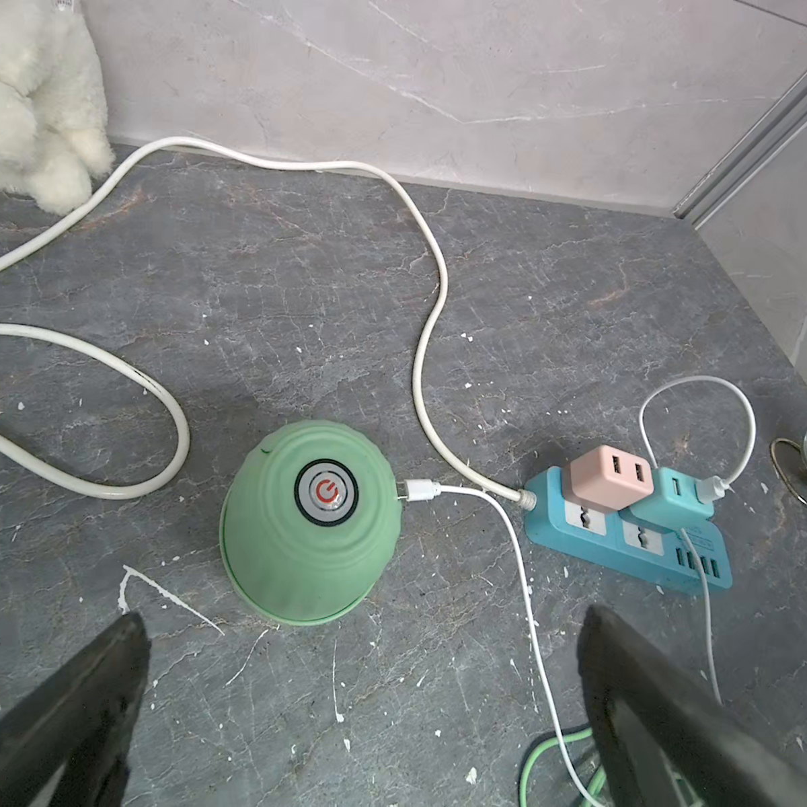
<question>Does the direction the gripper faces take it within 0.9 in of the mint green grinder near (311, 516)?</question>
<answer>no</answer>
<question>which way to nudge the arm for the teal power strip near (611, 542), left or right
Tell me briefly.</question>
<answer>Right.</answer>
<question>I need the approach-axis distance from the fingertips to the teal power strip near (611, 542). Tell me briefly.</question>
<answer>Estimated 7.3 in.</answer>
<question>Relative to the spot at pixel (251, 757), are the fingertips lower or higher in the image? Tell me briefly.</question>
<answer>The fingertips are higher in the image.</answer>
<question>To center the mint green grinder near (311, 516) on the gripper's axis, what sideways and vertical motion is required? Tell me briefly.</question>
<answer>Shift 0.9 in left and 1.9 in down.</answer>
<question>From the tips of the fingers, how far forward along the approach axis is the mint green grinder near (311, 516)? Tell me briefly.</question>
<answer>3.5 in along the approach axis.</answer>
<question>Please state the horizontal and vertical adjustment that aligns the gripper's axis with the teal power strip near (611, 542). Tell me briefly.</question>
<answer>The gripper should go 7.1 in right and 6.3 in down.</answer>
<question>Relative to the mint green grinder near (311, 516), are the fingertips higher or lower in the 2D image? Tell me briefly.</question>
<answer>The fingertips are lower in the 2D image.</answer>
